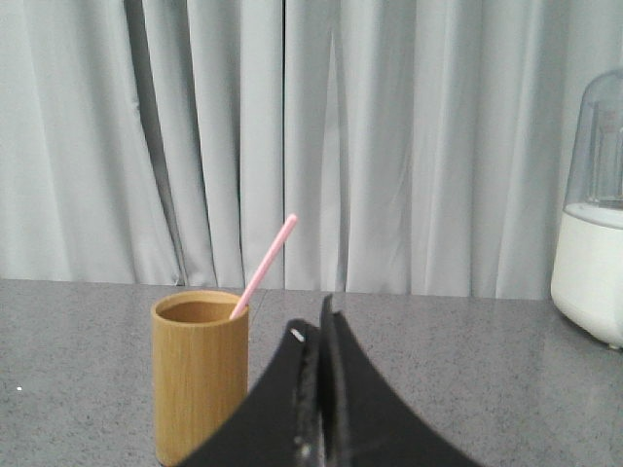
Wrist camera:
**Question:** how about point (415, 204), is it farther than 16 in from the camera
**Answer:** yes

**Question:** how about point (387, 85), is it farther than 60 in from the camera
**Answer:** no

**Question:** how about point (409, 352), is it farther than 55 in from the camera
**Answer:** no

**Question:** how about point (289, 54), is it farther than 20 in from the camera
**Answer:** yes

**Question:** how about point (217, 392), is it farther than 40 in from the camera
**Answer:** no

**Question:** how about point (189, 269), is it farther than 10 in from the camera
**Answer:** yes

